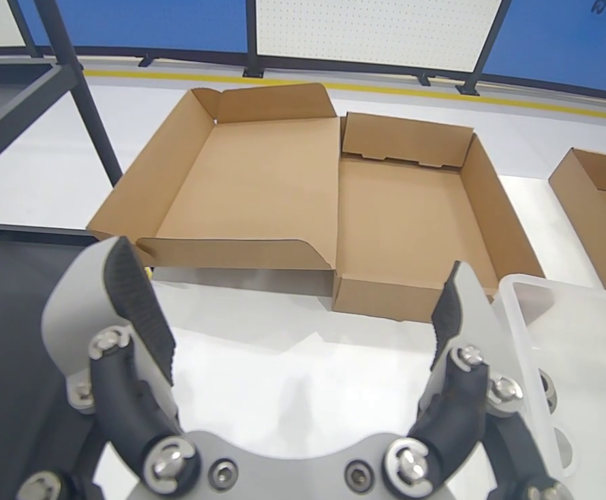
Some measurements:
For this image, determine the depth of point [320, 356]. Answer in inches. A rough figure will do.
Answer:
Around 13 inches.
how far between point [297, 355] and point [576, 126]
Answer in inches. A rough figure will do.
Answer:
Around 101 inches.
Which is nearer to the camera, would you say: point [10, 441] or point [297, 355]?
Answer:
Point [297, 355].
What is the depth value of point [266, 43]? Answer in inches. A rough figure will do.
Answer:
Around 77 inches.
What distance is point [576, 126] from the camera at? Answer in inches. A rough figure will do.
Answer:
Around 81 inches.
